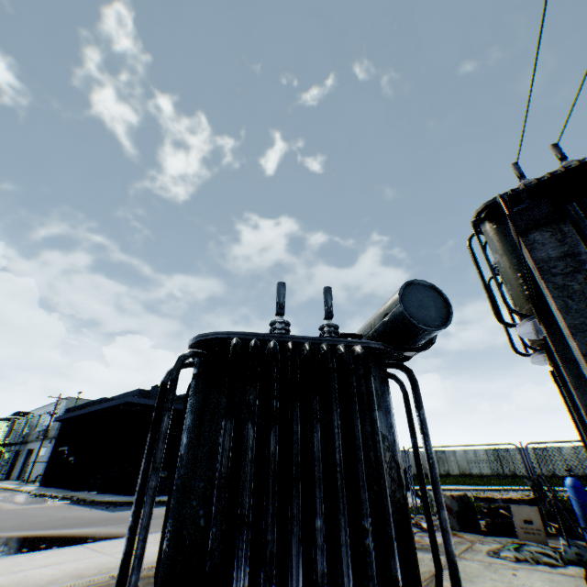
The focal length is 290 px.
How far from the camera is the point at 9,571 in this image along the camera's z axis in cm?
508

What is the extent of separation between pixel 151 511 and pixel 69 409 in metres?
38.8

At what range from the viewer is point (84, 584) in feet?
14.8

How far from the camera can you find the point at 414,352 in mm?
4258

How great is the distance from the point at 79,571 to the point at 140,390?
28893mm

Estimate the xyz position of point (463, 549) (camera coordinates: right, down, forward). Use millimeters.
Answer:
(3639, 5483, 6277)

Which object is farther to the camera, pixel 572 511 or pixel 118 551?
pixel 118 551

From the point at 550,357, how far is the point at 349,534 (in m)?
4.99

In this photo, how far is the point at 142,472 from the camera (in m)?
3.21

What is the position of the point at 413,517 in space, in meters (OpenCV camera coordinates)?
(4.16, 7.79, 10.20)

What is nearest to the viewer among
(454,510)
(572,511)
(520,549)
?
(572,511)

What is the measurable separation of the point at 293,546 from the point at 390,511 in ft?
2.89

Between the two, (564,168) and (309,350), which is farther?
(564,168)

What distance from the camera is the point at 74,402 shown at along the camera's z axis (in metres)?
41.0

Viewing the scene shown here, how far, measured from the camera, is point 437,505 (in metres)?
3.05

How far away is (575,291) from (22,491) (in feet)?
121

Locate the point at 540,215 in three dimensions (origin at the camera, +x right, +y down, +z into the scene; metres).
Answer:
(2.03, -0.65, 2.42)

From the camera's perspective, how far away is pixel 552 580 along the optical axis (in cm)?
460

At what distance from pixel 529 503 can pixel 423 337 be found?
7.72m

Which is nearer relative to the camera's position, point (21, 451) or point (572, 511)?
point (572, 511)

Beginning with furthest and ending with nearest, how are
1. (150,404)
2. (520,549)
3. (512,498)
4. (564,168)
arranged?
(150,404) > (512,498) > (520,549) > (564,168)

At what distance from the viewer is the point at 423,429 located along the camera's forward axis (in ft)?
11.2

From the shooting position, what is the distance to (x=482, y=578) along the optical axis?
469 centimetres
